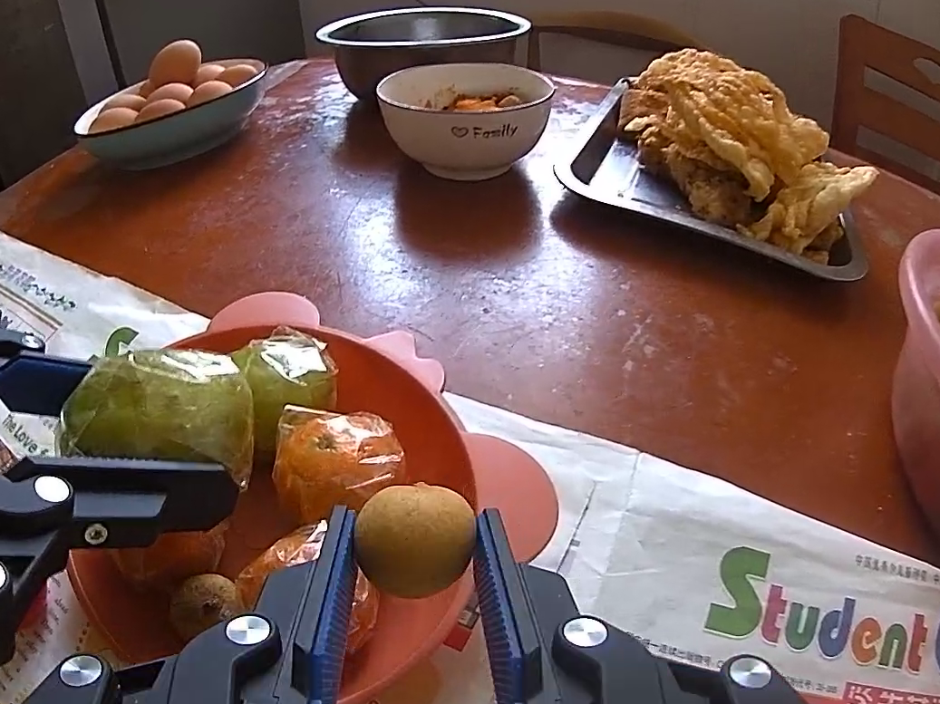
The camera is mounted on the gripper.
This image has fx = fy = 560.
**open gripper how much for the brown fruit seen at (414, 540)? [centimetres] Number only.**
2.5

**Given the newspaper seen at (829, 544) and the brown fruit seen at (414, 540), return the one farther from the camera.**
newspaper

